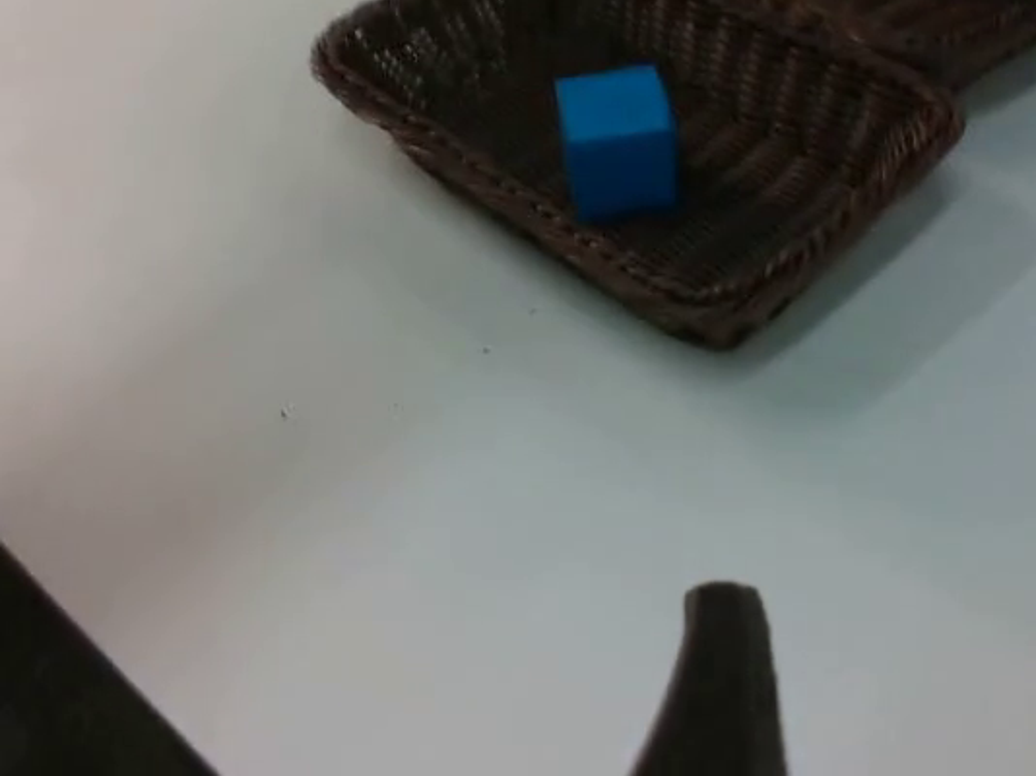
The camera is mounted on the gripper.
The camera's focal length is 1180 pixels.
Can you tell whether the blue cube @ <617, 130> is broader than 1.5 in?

yes

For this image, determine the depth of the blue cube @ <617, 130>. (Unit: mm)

542

